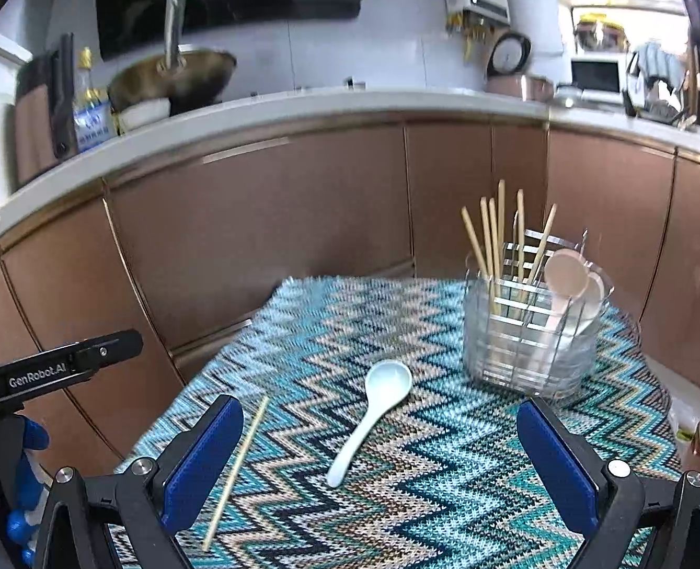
Query: What distance is the white spoon seen at (373,409) from the camera at, in millimeters?
Result: 307 mm
Query: In three-dimensional space, how far apart are the spot at (463,554) and the spot at (394,500), in millimeters?
Result: 76 mm
Query: I need to know which of the spot at (484,424) and the spot at (394,500) is farther from the camera.
Result: The spot at (484,424)
Query: distance from camera to the spot at (392,149), in millimeters?
Result: 612 mm
